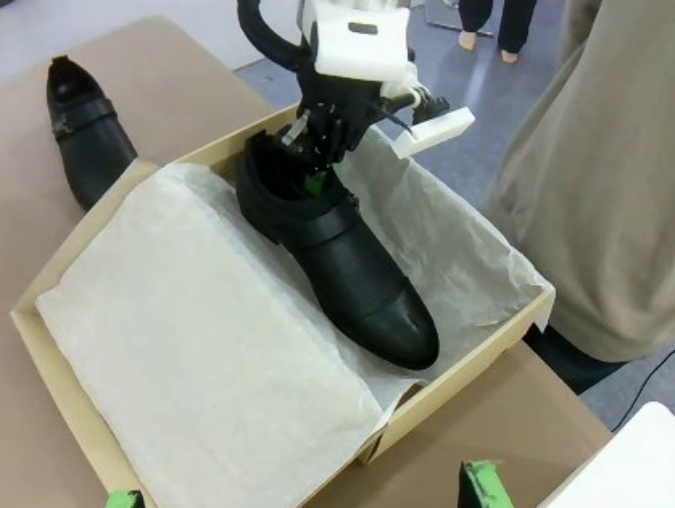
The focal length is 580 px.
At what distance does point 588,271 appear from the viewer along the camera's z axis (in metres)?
0.639

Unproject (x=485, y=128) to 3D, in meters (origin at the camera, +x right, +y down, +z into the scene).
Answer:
(0.599, -0.511, 2.271)

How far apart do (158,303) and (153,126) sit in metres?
0.348

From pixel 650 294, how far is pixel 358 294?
345mm

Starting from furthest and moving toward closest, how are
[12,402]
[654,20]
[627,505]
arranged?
[12,402], [654,20], [627,505]

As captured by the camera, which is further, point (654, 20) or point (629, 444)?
point (654, 20)

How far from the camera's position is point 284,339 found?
457 millimetres

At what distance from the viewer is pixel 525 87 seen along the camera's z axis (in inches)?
98.16

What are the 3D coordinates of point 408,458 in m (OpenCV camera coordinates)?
(0.068, 0.191, 0.522)

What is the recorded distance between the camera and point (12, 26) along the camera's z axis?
2.458m

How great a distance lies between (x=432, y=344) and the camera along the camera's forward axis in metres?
0.532

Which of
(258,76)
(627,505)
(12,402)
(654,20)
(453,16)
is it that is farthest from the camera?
(453,16)

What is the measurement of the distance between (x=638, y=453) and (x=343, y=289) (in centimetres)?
28.9

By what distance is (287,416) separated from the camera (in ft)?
1.439

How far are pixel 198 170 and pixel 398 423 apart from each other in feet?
1.010

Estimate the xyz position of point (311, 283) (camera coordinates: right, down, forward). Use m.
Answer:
(-0.023, 0.026, 0.530)

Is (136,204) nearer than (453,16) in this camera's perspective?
Yes

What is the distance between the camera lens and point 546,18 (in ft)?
9.782

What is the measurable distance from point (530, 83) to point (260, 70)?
4.021ft

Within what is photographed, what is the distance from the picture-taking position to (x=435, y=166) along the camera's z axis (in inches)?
82.48

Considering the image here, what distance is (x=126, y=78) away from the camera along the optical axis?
82.3cm

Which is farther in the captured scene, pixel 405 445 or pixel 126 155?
pixel 126 155

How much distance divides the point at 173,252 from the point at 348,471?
0.258 metres
